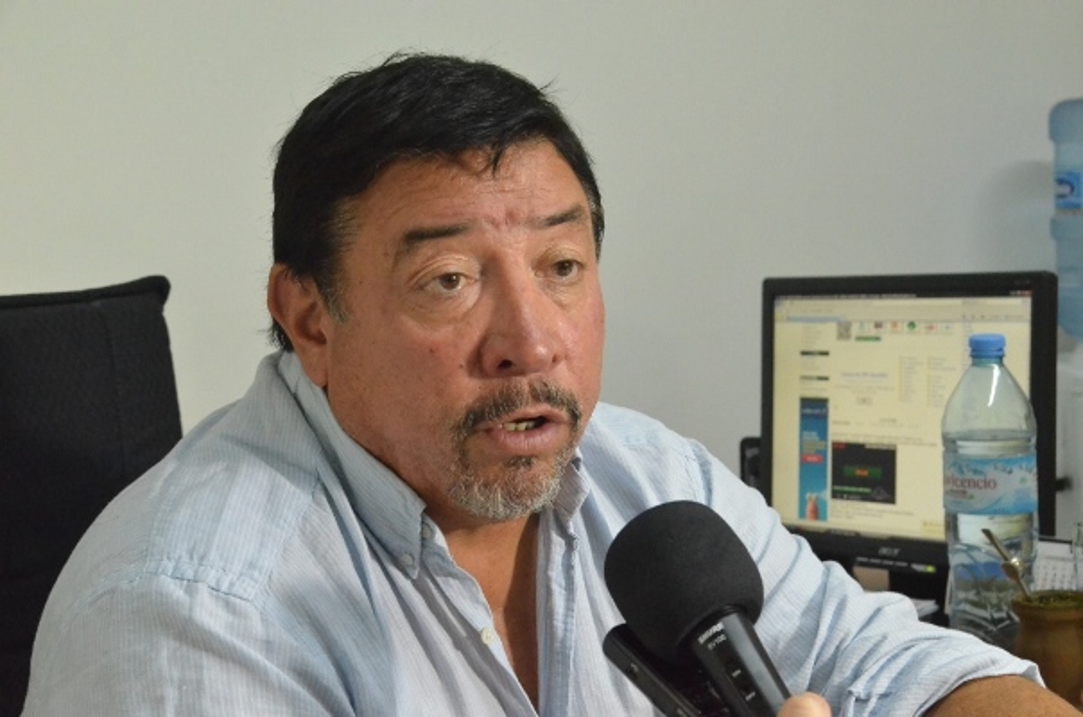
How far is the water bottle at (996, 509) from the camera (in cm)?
169.0
